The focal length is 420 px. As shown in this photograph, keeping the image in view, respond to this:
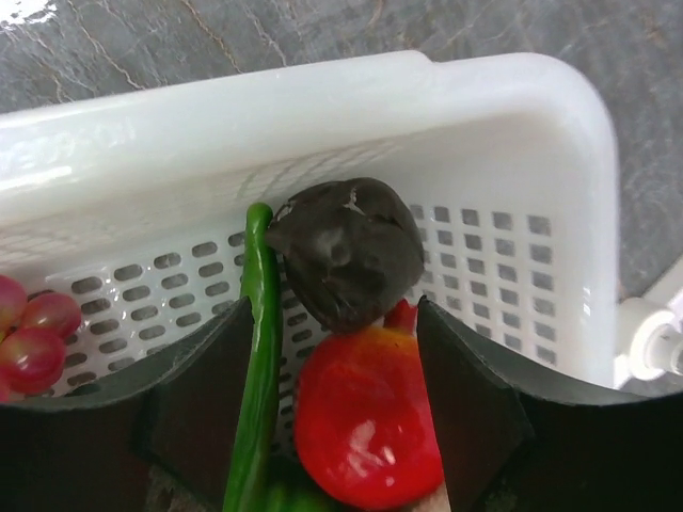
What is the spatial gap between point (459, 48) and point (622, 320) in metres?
0.239

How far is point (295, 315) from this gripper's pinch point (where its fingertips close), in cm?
6.0

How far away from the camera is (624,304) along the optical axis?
31.8cm

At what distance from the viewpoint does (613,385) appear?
0.151m

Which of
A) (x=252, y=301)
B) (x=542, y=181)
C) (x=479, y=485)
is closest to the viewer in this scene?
(x=479, y=485)

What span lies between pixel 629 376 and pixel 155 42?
0.369 metres

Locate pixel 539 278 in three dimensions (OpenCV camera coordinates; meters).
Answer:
(0.072, 0.008, 0.149)

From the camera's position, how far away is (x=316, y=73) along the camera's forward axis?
0.277ft

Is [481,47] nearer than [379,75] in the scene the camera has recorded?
No

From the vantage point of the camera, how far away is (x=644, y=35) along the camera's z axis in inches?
10.23

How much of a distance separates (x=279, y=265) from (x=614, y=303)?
0.124 meters

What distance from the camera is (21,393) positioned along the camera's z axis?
0.434 feet

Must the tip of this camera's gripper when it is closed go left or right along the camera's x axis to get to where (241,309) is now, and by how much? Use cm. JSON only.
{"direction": "left", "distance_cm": 3.0}

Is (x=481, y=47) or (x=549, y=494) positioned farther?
(x=481, y=47)

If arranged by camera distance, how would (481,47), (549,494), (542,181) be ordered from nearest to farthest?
(549,494)
(542,181)
(481,47)

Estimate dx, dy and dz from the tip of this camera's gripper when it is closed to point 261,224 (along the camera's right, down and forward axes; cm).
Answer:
(-2.8, -3.3, 1.2)

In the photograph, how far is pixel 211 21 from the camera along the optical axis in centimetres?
16.4

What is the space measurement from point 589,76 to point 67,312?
30.0 cm

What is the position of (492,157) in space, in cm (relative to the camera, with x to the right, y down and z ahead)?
(5.0, -3.2, 13.5)

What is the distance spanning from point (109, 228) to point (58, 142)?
7.2 centimetres

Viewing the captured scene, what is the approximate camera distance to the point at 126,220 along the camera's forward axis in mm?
130

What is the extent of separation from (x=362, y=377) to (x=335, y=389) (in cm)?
1.2

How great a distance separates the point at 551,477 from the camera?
0.198ft

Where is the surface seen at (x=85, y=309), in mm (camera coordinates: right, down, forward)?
(-103, 21, 168)

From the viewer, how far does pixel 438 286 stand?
0.626 feet

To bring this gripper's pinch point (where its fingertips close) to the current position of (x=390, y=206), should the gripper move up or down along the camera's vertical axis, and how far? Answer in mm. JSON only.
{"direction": "up", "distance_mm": 39}

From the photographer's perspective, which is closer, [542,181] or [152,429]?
[152,429]
